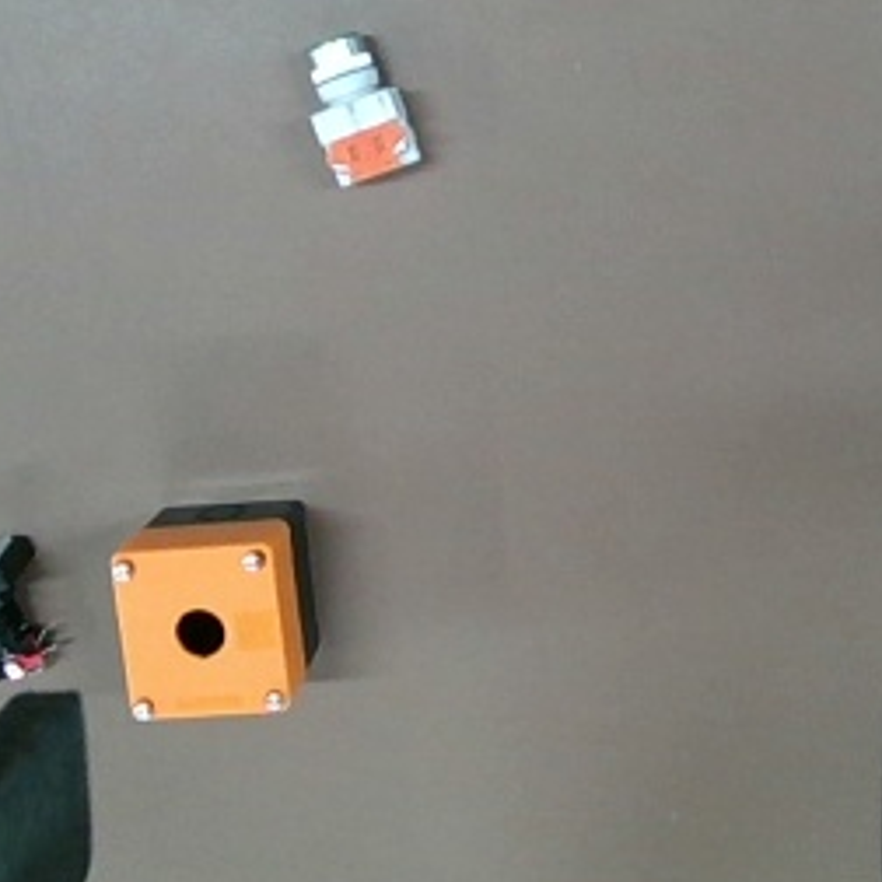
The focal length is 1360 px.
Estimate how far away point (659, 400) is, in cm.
63.1
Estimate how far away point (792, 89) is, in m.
0.610
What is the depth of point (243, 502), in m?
0.642
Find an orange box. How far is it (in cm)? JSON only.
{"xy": [215, 582], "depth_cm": 58.4}
